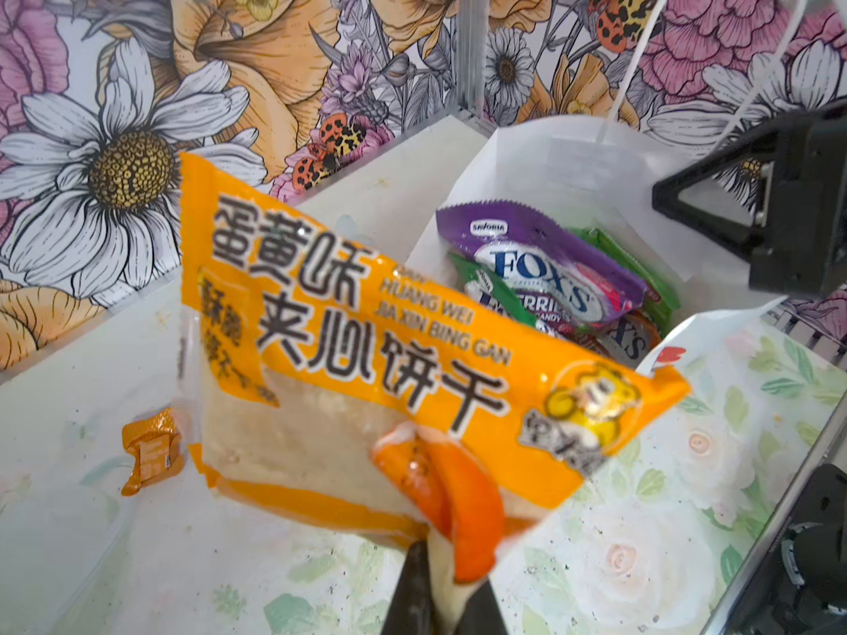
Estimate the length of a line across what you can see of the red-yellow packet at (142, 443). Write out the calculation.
Physical span ≈ 7.2 cm
Edges: (134, 422), (158, 481)
Span in the image = sqrt((158 - 134)^2 + (481 - 422)^2) = 64 px
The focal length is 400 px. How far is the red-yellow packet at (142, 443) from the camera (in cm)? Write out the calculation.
Depth = focal length * physical span / span in the image = 400 * 7.2 / 64 = 45.0 cm
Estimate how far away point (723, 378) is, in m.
0.47
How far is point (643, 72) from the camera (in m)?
0.55
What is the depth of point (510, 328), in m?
0.07
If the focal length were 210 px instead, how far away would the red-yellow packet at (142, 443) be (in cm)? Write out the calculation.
Depth = focal length * physical span / span in the image = 210 * 7.2 / 64 = 23.6 cm
